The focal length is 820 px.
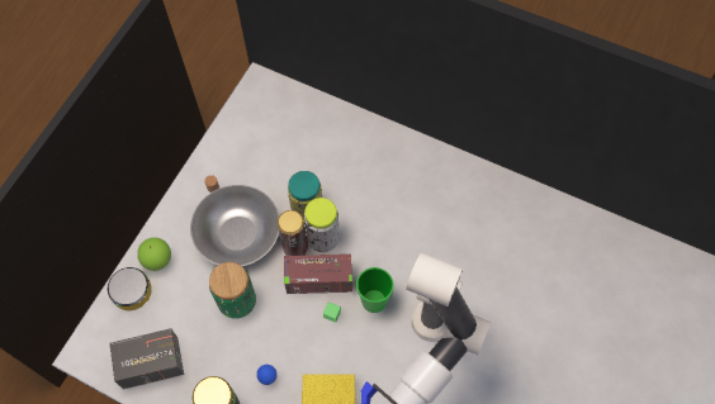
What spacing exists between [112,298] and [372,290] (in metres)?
0.525

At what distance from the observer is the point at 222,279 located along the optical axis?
154.3 cm

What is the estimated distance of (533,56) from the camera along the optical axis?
1433 mm

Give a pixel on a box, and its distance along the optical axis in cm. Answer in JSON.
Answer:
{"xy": [146, 359], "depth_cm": 153.2}

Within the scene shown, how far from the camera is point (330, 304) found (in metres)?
1.620

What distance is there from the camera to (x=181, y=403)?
1.561 meters

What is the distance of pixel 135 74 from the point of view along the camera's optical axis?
6.293 ft

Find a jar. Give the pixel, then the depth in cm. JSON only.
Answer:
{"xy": [303, 190], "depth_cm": 163.7}

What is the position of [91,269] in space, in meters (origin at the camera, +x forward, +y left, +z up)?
(2.115, 0.699, -0.177)

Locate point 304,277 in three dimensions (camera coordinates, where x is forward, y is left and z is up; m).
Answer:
(1.605, 0.104, -0.150)

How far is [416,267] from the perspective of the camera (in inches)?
46.35

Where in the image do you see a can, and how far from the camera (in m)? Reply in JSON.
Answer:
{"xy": [214, 399], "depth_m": 1.455}

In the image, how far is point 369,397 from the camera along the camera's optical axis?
4.477ft

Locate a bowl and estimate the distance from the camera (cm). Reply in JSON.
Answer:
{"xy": [235, 226], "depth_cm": 172.1}

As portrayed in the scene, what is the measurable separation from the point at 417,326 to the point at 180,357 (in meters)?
0.470

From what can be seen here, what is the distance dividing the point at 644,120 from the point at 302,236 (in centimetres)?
65.6

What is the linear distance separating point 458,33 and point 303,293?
59.2 centimetres

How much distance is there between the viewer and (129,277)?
1.637 meters
